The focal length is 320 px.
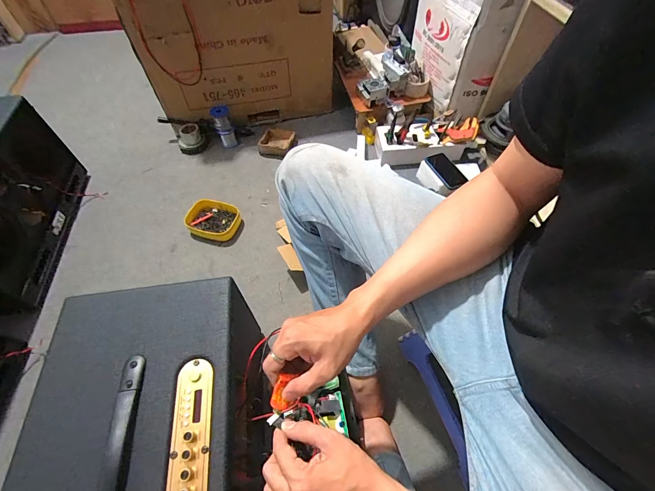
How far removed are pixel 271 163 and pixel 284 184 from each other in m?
0.667

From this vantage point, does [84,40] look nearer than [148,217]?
No

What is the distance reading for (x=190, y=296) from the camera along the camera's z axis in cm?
52.7

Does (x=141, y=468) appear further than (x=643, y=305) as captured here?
Yes

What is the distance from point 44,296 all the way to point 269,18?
39.47 inches

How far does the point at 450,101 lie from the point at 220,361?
1063 mm

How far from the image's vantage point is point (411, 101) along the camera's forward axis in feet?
3.644

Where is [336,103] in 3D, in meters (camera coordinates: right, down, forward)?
(0.037, -0.571, 1.282)

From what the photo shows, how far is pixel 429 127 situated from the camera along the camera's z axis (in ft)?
3.470

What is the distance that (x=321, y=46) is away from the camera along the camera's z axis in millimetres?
1092

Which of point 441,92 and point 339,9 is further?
point 339,9

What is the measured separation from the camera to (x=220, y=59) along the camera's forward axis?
100.7 cm

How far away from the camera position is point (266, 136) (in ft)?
3.752

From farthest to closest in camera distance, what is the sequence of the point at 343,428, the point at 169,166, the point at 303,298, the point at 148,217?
the point at 169,166, the point at 148,217, the point at 303,298, the point at 343,428

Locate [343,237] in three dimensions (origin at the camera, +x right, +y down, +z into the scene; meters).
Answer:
(0.023, -0.012, 0.470)

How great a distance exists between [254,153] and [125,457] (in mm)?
964

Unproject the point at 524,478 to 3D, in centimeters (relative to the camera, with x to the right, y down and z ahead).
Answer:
(19.5, 23.1, 31.6)

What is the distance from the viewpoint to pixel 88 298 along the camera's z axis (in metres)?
0.529

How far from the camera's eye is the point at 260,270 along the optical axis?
87.9 cm

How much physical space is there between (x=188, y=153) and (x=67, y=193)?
0.379 m

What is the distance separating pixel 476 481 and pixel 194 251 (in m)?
0.823

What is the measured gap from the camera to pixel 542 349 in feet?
1.009

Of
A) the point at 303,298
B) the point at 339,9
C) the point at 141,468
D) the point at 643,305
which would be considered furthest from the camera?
the point at 339,9
